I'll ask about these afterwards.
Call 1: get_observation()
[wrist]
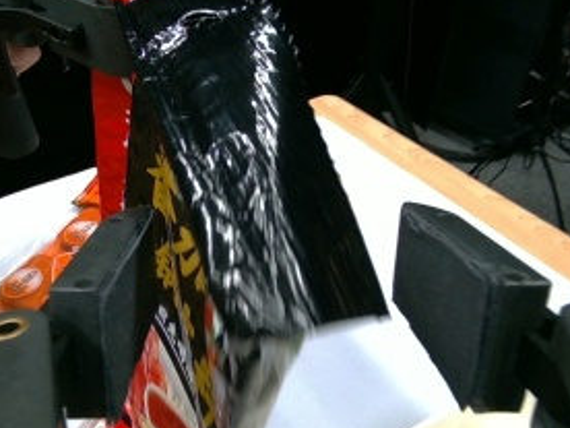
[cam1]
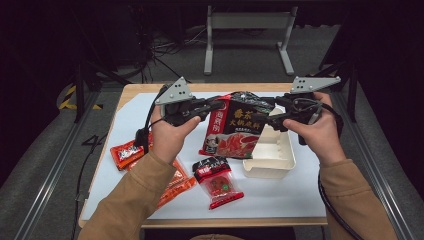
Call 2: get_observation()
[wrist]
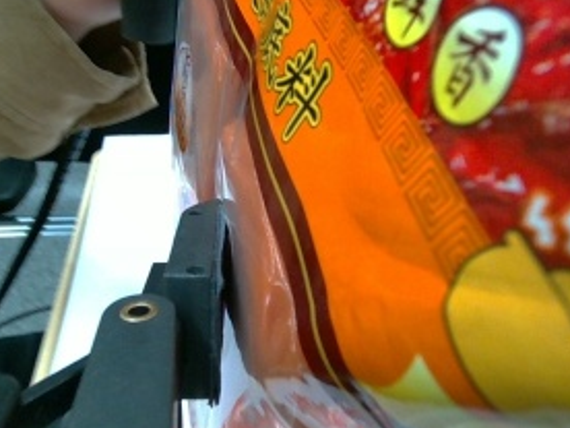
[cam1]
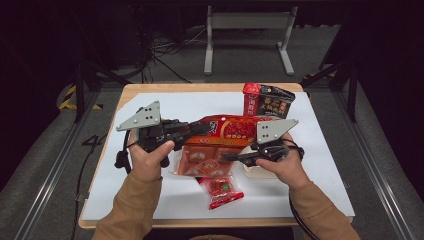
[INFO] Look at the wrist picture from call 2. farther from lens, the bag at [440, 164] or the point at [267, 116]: The point at [267, 116]
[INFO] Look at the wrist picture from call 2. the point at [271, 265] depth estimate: 8 centimetres
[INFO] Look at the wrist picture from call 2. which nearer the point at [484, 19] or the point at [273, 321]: The point at [484, 19]
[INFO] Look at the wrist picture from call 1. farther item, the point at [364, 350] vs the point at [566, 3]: The point at [566, 3]
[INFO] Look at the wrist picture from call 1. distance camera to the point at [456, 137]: 180 centimetres
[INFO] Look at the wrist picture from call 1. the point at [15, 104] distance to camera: 22 centimetres
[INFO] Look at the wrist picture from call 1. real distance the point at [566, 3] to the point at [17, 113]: 180 centimetres
